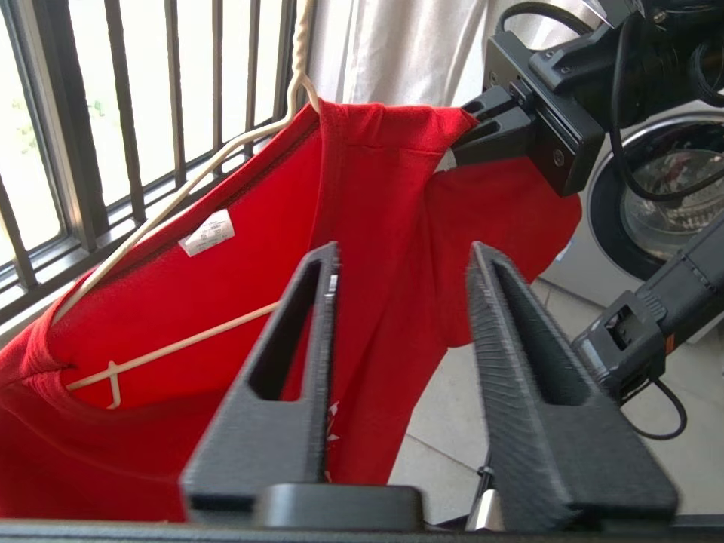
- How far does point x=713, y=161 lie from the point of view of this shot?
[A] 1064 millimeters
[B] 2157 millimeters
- [A]
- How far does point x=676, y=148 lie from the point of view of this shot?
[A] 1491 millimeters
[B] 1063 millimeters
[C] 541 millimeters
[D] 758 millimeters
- [B]
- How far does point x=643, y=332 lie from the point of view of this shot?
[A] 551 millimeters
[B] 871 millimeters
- [A]
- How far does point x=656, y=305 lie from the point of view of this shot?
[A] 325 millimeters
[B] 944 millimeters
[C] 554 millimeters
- [C]
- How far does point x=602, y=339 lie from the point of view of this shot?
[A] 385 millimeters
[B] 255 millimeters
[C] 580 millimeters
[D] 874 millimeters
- [C]
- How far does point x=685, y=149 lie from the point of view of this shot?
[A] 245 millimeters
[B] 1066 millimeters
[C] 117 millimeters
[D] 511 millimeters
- [B]
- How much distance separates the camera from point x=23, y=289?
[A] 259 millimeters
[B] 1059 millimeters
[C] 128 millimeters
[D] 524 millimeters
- [B]
